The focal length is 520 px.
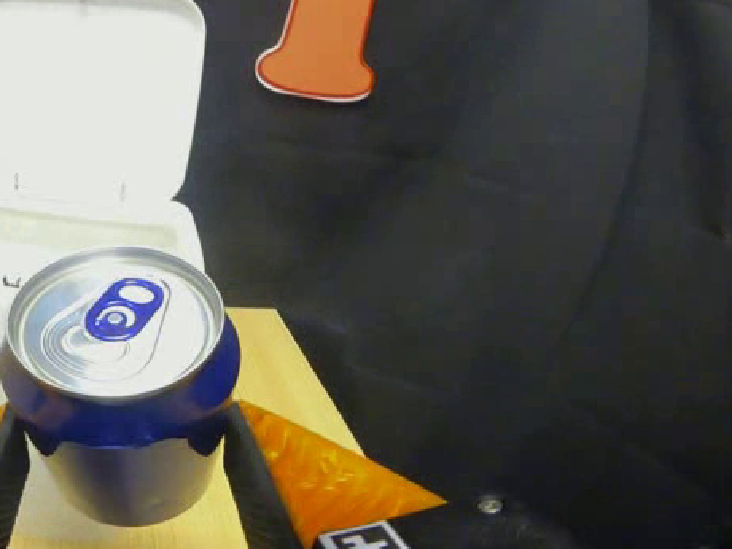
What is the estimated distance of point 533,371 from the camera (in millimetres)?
793

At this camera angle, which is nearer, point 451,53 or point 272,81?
point 272,81

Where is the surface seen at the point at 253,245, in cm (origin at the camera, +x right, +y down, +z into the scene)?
(-14.7, -4.3, 66.0)

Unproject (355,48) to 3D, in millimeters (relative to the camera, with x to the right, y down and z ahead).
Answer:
(8, -282, 540)

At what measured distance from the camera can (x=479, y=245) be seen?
2.430 ft

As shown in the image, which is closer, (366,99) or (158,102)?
(158,102)

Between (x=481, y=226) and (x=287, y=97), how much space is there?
0.348 metres

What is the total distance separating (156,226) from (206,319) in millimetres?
264

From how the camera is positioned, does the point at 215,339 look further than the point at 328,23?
No

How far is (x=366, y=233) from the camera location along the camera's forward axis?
0.714m

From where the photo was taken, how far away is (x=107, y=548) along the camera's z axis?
328mm

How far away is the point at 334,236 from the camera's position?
70.0cm

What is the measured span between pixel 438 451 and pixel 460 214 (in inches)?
17.57

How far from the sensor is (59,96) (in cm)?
28.7

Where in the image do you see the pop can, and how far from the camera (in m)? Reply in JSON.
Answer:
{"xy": [121, 371], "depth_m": 0.097}

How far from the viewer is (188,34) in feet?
0.974

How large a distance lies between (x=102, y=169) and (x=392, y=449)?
72.3 cm

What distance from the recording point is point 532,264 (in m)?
0.736
